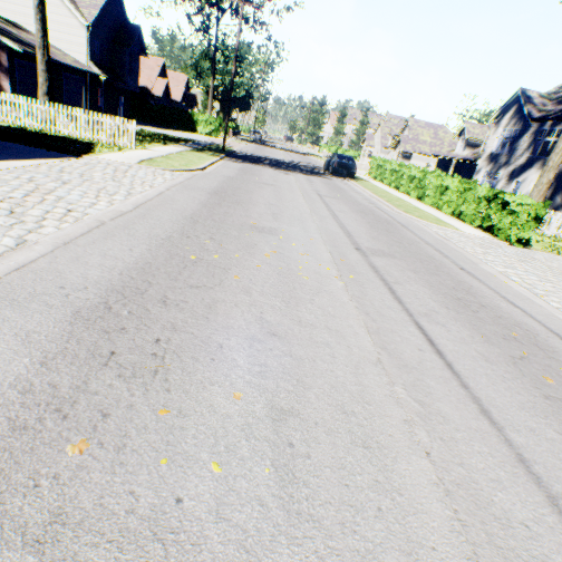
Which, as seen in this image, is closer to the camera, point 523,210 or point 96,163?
point 96,163

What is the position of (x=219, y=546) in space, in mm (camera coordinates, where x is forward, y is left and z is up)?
(1952, 347, -1488)

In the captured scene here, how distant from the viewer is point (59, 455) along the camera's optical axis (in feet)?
7.35

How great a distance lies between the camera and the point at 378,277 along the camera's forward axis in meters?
6.98

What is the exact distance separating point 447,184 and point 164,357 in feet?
61.7

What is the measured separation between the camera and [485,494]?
268cm

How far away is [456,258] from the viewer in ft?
32.6

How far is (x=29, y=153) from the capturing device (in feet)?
36.8

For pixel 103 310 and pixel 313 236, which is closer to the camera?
pixel 103 310

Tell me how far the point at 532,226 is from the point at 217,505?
15.3 m

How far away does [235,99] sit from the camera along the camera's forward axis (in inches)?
2466

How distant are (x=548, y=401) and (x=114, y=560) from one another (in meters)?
4.51

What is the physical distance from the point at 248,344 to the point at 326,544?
2.08 m

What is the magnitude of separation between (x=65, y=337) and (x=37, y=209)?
4.24 metres

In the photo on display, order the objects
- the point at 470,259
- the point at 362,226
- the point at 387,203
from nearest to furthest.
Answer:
1. the point at 470,259
2. the point at 362,226
3. the point at 387,203

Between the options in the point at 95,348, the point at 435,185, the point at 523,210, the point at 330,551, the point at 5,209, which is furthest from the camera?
the point at 435,185

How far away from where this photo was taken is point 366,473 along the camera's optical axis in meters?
2.62

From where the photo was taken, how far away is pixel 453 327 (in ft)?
17.9

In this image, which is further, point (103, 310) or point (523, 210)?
point (523, 210)

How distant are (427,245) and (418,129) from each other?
48.5 metres

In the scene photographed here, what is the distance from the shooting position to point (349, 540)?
2139 millimetres

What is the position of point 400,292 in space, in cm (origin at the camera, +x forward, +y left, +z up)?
(641, -214, -21)

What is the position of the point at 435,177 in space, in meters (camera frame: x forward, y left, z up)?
(20.25, -8.62, 5.75)
